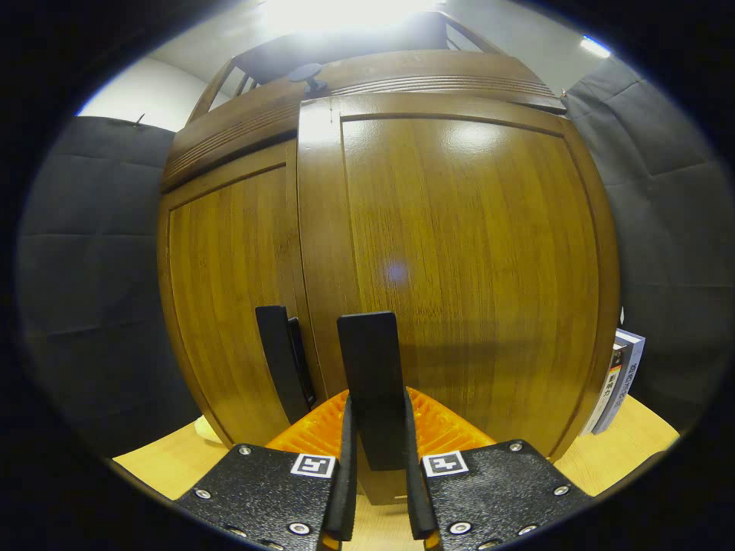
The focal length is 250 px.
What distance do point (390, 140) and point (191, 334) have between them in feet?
0.81

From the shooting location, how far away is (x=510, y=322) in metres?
0.13

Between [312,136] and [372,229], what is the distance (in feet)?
0.28

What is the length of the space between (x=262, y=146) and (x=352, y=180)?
92mm

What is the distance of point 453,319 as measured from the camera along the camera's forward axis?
0.13 meters

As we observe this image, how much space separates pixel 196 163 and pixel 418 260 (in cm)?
22.4

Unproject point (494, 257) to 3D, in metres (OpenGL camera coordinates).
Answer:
(0.074, 0.012, -0.130)

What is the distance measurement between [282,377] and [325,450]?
7.4 centimetres

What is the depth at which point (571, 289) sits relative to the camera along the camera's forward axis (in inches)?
4.86

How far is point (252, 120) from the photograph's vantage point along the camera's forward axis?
0.15 metres

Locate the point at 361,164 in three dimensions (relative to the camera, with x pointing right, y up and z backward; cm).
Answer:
(-0.4, 7.7, -13.6)

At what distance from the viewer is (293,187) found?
14.8cm

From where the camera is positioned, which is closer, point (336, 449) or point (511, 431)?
point (336, 449)

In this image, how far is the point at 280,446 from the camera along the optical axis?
66mm

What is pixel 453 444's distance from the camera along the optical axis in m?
0.06

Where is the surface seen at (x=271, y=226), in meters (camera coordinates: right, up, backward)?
(-0.068, 0.039, -0.161)

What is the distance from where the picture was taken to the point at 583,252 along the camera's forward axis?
12.0 cm

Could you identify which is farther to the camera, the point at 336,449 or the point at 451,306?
the point at 451,306

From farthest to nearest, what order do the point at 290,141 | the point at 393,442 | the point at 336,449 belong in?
1. the point at 290,141
2. the point at 393,442
3. the point at 336,449

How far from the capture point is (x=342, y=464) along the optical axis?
5.7cm

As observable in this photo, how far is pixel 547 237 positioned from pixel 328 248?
138 millimetres

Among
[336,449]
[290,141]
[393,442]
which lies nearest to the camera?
[336,449]

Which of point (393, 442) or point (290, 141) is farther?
point (290, 141)
